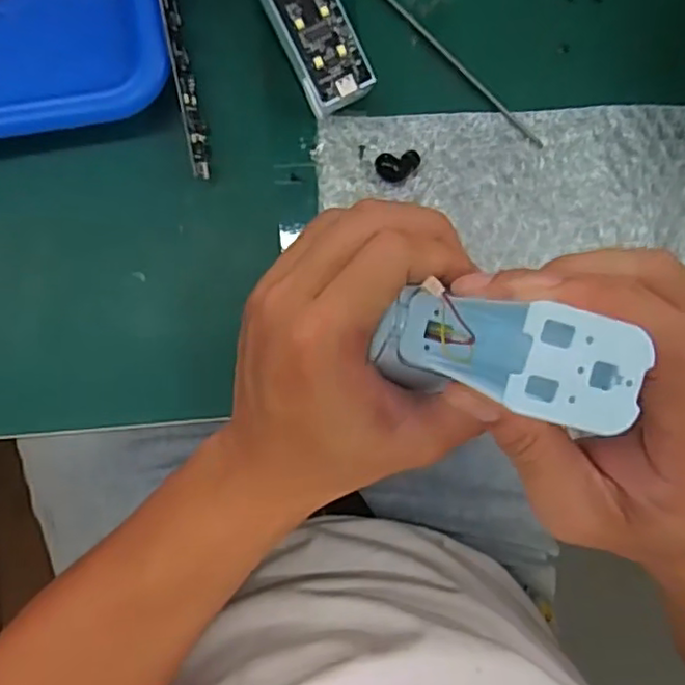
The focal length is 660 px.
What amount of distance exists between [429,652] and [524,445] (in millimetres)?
144

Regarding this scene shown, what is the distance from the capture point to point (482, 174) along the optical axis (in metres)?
0.31

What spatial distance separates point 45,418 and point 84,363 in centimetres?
3.1

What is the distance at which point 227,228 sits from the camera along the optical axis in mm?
304

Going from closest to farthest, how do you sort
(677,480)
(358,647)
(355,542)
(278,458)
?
(677,480), (278,458), (358,647), (355,542)

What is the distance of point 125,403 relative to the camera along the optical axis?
0.31 m

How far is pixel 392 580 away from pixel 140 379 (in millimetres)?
172

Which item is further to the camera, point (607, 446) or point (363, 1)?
point (363, 1)

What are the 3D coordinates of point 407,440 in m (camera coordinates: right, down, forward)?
(0.024, 0.037, 0.249)

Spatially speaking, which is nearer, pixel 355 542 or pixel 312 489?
pixel 312 489

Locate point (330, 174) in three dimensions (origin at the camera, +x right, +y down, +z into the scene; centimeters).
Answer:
(-0.6, -7.7, 30.7)

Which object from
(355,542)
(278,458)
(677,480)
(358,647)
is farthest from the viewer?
(355,542)

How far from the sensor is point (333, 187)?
30.7 cm

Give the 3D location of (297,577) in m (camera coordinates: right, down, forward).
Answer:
(-0.025, 0.131, 0.368)

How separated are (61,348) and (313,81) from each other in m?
0.16

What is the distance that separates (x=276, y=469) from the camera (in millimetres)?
260

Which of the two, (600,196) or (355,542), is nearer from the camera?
(600,196)

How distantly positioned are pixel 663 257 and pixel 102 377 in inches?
9.32

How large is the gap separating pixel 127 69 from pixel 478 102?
15.6cm

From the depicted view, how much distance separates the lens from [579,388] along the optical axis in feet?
0.49

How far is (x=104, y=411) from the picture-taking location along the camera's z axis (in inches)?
12.08

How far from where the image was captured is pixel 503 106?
30.9cm

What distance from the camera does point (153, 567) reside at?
274 millimetres
